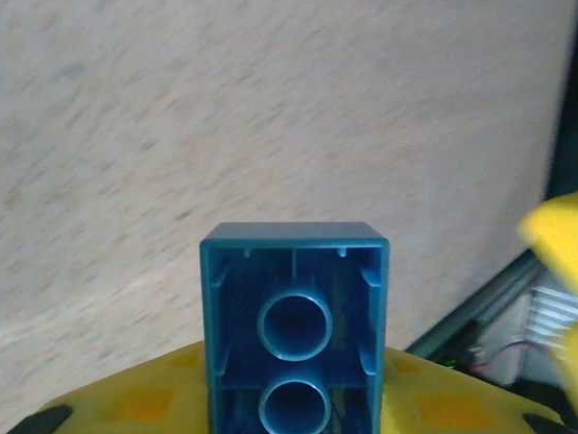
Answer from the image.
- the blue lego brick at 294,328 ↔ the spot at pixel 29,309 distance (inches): 5
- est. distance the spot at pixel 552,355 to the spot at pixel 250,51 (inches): 28
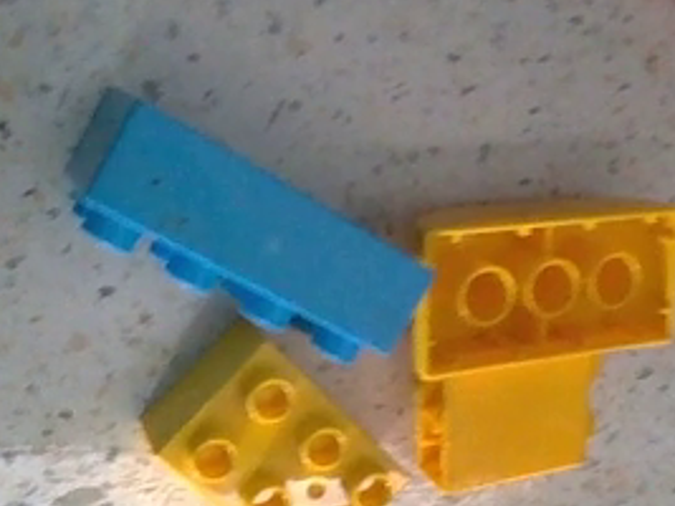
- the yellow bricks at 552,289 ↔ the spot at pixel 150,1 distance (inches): 4
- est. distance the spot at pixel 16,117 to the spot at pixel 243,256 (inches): 2
